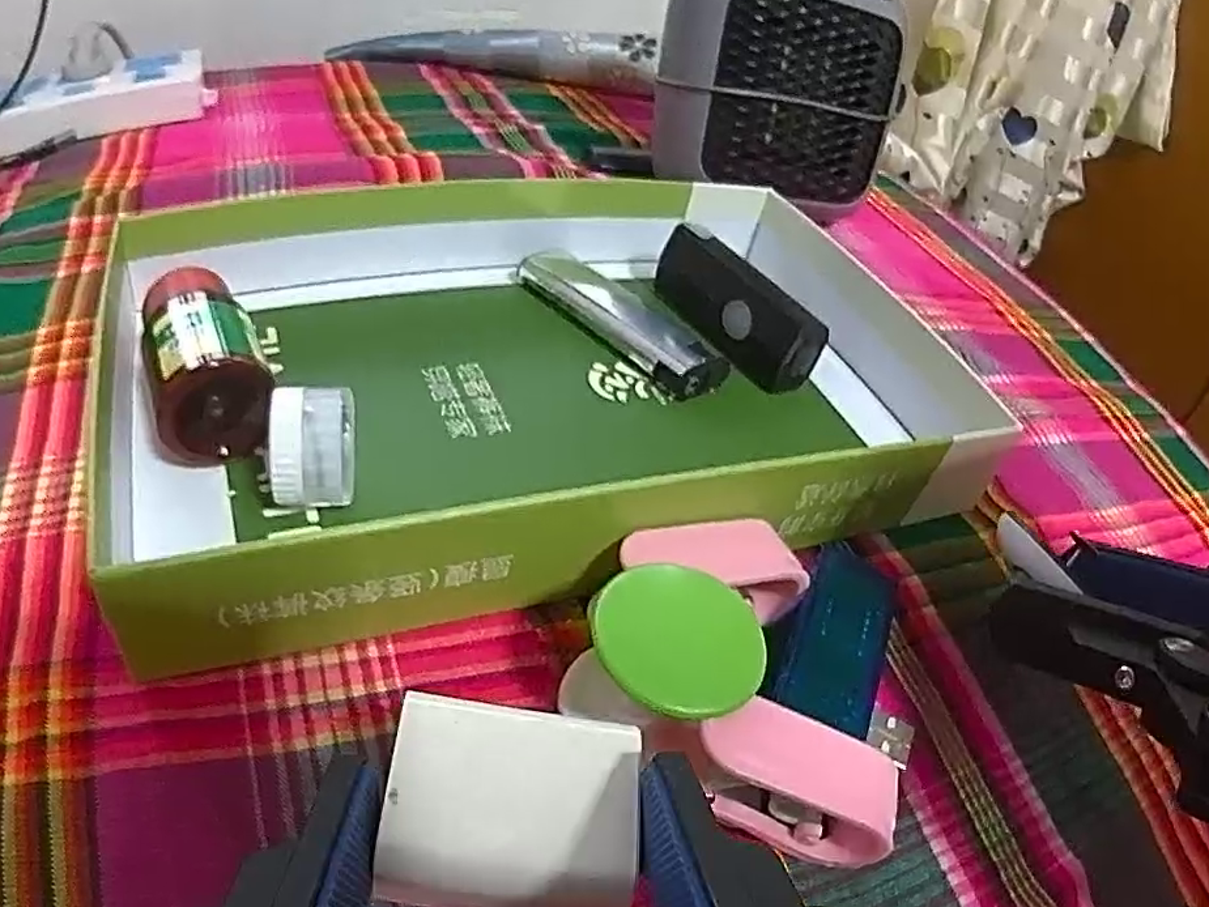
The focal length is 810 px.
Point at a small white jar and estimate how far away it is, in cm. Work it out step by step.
Pixel: (313, 446)
Edges: (309, 388), (309, 510)
Apparent span = 510 − 388 = 122 px
True span ≈ 2.7 cm
Distance from the camera = focal length × true span / apparent span = 810 × 2.7 / 122 = 17.9 cm
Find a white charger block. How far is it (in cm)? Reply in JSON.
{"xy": [506, 831], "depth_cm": 11.5}
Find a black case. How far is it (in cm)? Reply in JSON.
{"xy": [741, 309], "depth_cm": 24.1}
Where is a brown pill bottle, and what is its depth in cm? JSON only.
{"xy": [199, 361], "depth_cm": 17.1}
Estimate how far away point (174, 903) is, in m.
0.126
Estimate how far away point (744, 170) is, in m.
0.312
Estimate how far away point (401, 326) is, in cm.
24.1
